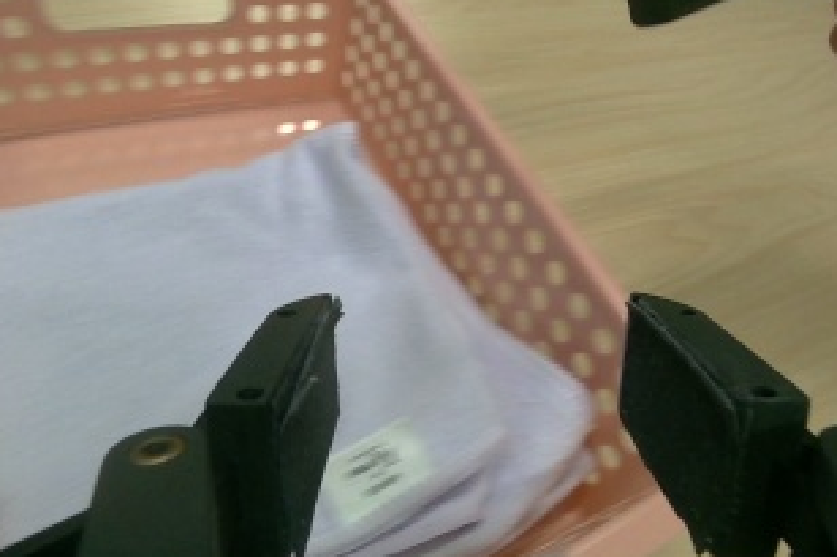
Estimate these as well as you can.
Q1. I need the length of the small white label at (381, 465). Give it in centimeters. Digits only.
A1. 3.1

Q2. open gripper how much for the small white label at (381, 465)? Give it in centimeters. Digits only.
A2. 1.9

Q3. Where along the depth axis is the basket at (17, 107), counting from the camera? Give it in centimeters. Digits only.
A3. 27.5

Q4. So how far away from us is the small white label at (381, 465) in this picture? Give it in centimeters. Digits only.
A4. 17.0

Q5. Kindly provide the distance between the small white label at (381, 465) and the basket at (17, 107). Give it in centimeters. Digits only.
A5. 25.0

